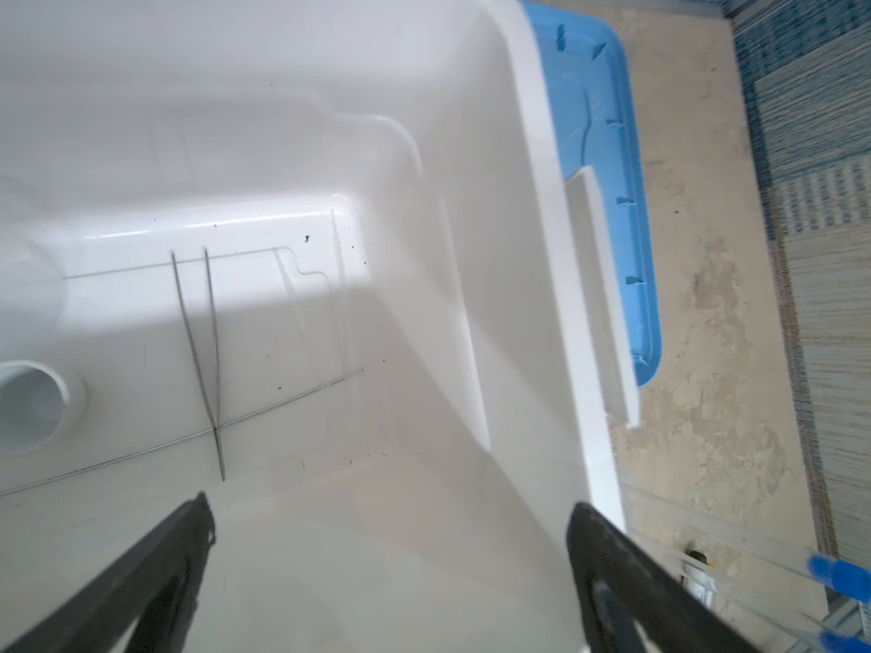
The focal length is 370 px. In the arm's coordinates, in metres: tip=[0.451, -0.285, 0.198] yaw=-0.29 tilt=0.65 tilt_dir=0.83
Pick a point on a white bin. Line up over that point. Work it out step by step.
White bin: at (331, 139)
Spot straight below the gripper: (306, 420)
Error right in the image ≈ -0.001 m
Error up in the image ≈ 0.145 m
Image right, in the arm's axes = (cos(yaw), sin(yaw)) = (cos(-0.29), sin(-0.29)) = (0.958, -0.286)
Image up, in the arm's axes = (-sin(yaw), cos(yaw)) = (0.286, 0.958)
Move = error right · image right + error up · image up = -0.001 · (0.958, -0.286) + 0.145 · (0.286, 0.958) = (0.041, 0.139) m
Target = tip + move = (0.451, -0.285) + (0.041, 0.139) = (0.492, -0.146) m
Length of the move = √(0.041² + 0.139²) = 0.145 m
Lined up before moving (within 0.02 m)? 0.145 ≥ 0.02, so no
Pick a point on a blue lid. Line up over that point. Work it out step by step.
Blue lid: at (582, 48)
Spot straight below the gripper: (306, 420)
Error right in the image ≈ 0.259 m
Error up in the image ≈ 0.324 m
Image right, in the arm's axes = (cos(yaw), sin(yaw)) = (cos(-0.29), sin(-0.29)) = (0.958, -0.286)
Image up, in the arm's axes = (-sin(yaw), cos(yaw)) = (0.286, 0.958)
Move = error right · image right + error up · image up = 0.259 · (0.958, -0.286) + 0.324 · (0.286, 0.958) = (0.341, 0.236) m
Target = tip + move = (0.451, -0.285) + (0.341, 0.236) = (0.792, -0.049) m
Length of the move = √(0.341² + 0.236²) = 0.415 m
Lined up before moving (within 0.02 m)? 0.415 ≥ 0.02, so no
